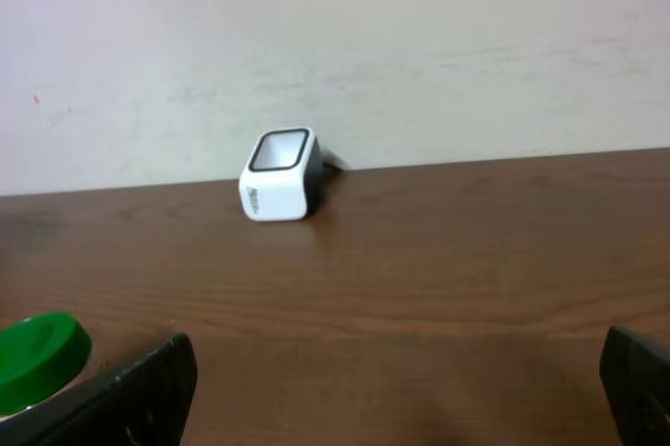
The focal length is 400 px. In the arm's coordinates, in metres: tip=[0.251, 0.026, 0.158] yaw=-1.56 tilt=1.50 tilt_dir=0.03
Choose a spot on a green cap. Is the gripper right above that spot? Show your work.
Green cap: at (45, 342)
Going straight down, the gripper lands: below the image
Gap right in the image: about -0.240 m
Gap up in the image: about 0.118 m
Image right, in the arm's axes = (cos(yaw), sin(yaw)) = (cos(-1.56), sin(-1.56)) = (0.011, -1.000)
Image up, in the arm's axes = (-sin(yaw), cos(yaw)) = (1.000, 0.011)
Move = gap right * image right + gap up * image up = -0.240 * (0.011, -1.000) + 0.118 * (1.000, 0.011) = (0.115, 0.241) m
Goal = tip + move = (0.251, 0.026) + (0.115, 0.241) = (0.366, 0.267) m
Length of the move = sqrt(0.115^2 + 0.241^2) = 0.267 m
Lined up (within 0.02 m)? 0.267 >= 0.02, so no
